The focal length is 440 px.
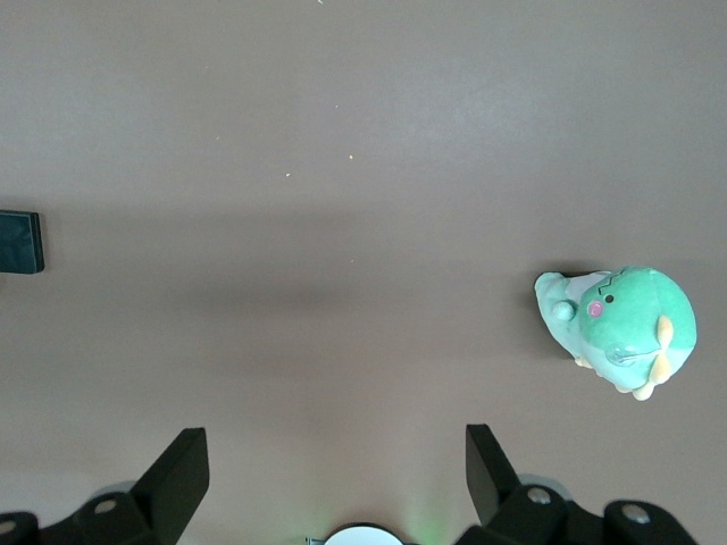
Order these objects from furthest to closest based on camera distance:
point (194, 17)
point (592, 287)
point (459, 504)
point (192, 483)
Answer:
1. point (459, 504)
2. point (194, 17)
3. point (592, 287)
4. point (192, 483)

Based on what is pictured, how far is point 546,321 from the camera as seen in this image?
544mm

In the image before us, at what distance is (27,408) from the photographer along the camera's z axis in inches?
25.95

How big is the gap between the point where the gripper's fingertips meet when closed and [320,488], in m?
0.579

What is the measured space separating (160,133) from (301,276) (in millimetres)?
253

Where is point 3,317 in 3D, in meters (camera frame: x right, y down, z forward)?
(-0.519, 0.062, 0.623)

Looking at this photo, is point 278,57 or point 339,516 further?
point 339,516

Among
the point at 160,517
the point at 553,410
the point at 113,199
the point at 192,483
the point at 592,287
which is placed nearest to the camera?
the point at 160,517

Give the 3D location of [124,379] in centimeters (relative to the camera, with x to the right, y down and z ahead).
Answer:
(-35.5, 15.5, 63.9)

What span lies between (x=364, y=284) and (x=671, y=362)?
13.69 inches

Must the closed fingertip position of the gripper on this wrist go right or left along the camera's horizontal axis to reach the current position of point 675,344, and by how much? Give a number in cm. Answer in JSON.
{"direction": "right", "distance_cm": 29.8}

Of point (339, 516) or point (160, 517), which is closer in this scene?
point (160, 517)

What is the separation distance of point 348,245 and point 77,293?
38.6 cm

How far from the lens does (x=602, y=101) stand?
518mm

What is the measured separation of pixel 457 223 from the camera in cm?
56.2

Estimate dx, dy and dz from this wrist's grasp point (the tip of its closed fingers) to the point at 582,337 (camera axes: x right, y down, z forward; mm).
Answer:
(241, 8, 302)

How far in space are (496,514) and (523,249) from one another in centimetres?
50.1

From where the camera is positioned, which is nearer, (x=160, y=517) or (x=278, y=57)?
(x=160, y=517)

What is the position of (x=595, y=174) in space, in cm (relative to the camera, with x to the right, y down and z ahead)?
(28.3, -12.4, 53.9)

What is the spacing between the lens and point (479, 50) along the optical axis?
1.674 ft

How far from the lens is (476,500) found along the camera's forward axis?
0.437ft

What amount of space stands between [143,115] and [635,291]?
59.3 cm

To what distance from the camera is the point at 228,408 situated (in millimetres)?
643

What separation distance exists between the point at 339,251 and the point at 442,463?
35.4 cm

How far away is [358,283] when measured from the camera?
58.7 centimetres

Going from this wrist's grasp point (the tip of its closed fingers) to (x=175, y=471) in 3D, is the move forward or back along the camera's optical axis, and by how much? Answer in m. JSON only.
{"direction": "back", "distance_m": 0.040}

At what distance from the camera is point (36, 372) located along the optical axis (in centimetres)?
64.3
